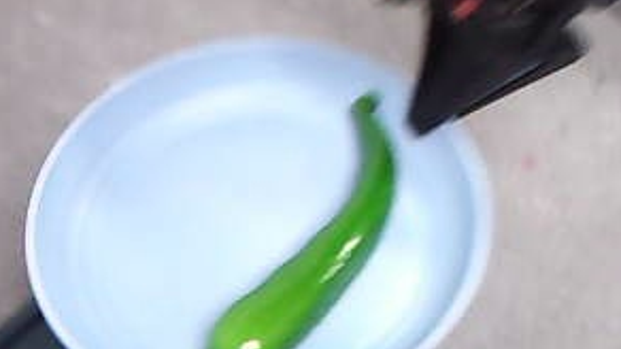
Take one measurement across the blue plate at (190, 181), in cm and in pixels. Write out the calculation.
Actual size ≈ 22.6 cm
Edges: (26, 228), (490, 228)
Apparent size = 490 - 26 = 464 px
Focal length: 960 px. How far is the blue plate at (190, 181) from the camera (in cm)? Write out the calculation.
Depth = focal length · actual size / apparent size = 960 · 22.6 / 464 = 46.8 cm
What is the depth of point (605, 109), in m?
0.613
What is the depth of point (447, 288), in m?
0.484
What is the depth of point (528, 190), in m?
0.573
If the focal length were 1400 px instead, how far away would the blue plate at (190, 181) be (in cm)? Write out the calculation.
Depth = focal length · actual size / apparent size = 1400 · 22.6 / 464 = 68.2 cm
